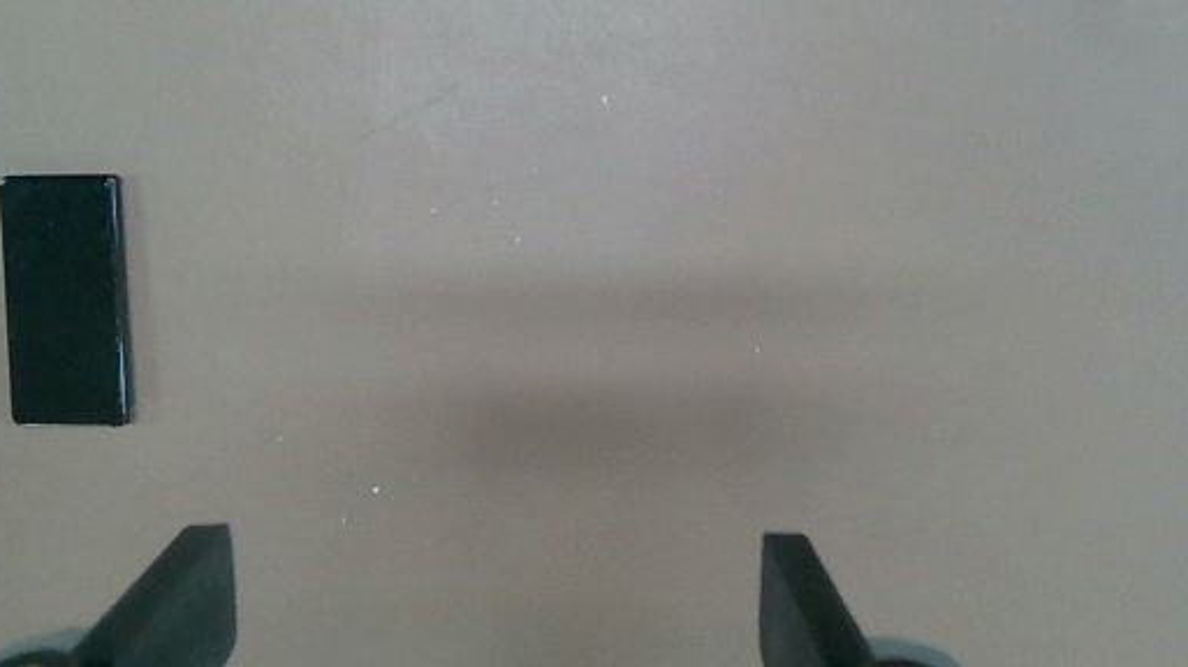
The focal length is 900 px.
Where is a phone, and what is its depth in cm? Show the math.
Position in the image: (59, 221)
Edge pixels: (59, 176), (72, 421)
Size in pixels = √((72 − 59)² + (421 − 176)²) = 245 px
Physical size ≈ 15.4 cm
Depth = focal length × physical size ÷ size in pixels = 900 × 15.4 ÷ 245 = 56.6 cm
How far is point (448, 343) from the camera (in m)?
0.558
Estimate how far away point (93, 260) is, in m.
0.547
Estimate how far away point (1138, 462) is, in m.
0.564
